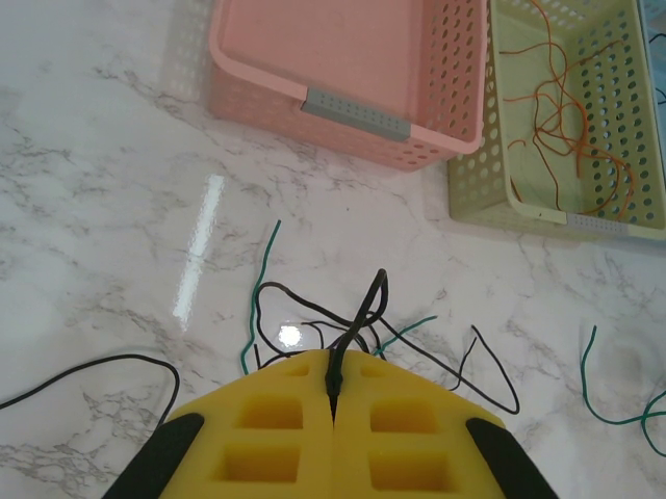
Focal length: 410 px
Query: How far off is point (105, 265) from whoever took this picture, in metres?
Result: Its depth is about 0.274 metres.
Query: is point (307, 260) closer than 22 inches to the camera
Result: Yes.
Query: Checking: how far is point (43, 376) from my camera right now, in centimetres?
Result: Approximately 24.9 centimetres.
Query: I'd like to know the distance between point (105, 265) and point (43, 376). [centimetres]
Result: I'd say 7.7 centimetres.
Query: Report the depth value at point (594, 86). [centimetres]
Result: Its depth is about 47.2 centimetres.
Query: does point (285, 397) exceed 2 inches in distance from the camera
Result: Yes.
